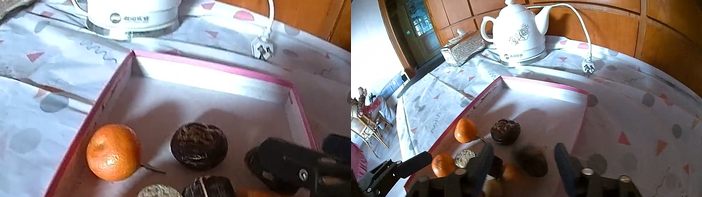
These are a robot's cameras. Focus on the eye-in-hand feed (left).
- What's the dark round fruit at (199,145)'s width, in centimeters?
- 4.5 centimeters
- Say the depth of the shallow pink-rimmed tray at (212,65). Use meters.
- 0.289 meters
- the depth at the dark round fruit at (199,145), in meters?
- 0.204 meters
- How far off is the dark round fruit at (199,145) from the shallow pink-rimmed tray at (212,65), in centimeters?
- 12.0 centimeters
